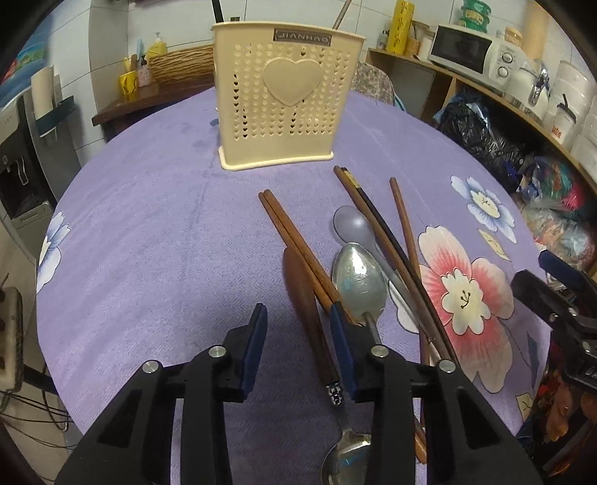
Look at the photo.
**Which is nearer in depth, the cream utensil holder near (284, 93) or the metal spoon near (358, 280)?**
the metal spoon

**Which is nearer in depth, the dark wooden spoon near (299, 280) or the surface at (186, 169)?**
the dark wooden spoon near (299, 280)

**Which is nearer in depth, the pale plastic spoon near (351, 224) or the surface at (467, 119)?**
the pale plastic spoon near (351, 224)

**Which is nearer in depth, the surface at (144, 270) or the surface at (255, 418)?**
the surface at (255, 418)

**Which is nearer in depth, the surface at (178, 202) or the surface at (288, 170)?**
the surface at (178, 202)

**Can you tell how far the surface at (490, 223) is from the camera in cm?**
23.8 cm

